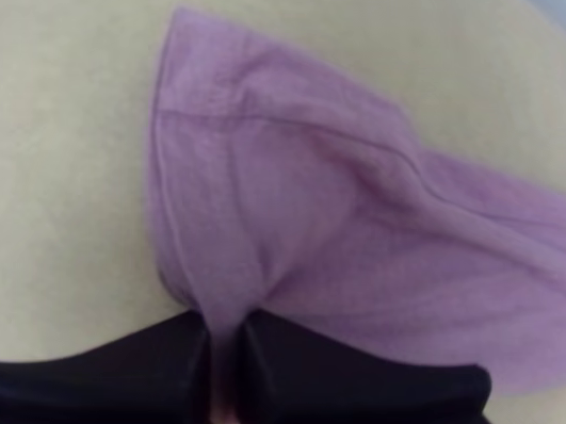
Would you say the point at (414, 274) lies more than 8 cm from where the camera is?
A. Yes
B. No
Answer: A. Yes
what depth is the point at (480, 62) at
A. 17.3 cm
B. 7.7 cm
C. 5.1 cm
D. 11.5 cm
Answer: A. 17.3 cm
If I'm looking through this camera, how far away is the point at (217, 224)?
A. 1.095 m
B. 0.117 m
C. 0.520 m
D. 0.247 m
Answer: B. 0.117 m
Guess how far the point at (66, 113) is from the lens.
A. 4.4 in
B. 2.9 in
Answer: A. 4.4 in
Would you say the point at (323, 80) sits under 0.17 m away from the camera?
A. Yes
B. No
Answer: A. Yes
